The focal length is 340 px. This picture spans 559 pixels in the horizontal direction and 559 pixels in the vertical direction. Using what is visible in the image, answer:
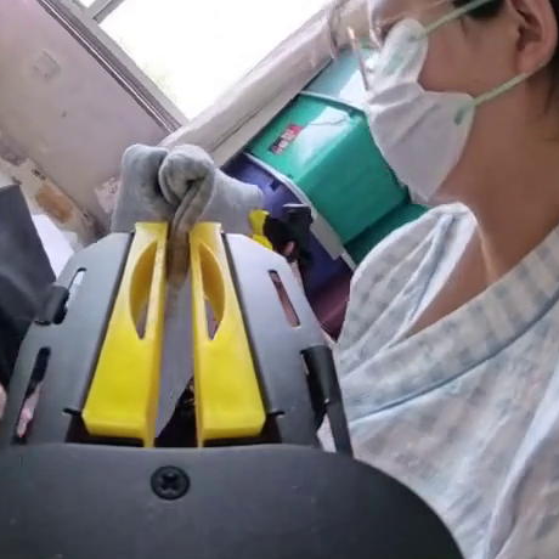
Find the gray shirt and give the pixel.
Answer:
[173,182]

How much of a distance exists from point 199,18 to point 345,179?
972 millimetres

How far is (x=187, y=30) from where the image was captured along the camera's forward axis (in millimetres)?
1173

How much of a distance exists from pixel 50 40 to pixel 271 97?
0.890m

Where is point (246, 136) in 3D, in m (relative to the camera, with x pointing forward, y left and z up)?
(1.215, 0.110, 0.535)

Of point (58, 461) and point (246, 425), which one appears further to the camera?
point (246, 425)

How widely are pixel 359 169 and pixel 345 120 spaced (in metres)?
0.151

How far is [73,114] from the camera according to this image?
40.25 inches

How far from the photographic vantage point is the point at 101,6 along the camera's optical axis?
96.4 centimetres

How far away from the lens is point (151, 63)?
1195 millimetres

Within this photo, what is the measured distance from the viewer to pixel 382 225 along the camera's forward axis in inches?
43.65

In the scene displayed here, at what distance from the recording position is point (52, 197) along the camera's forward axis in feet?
3.440

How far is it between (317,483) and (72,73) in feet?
4.582

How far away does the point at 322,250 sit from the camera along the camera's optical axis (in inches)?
41.88

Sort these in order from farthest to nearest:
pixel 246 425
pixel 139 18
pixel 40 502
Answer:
pixel 139 18 → pixel 246 425 → pixel 40 502

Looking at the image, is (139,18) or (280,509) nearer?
(280,509)

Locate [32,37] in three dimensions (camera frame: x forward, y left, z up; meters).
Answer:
(0.792, 0.857, 0.876)

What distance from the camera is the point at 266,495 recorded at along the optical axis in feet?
0.174
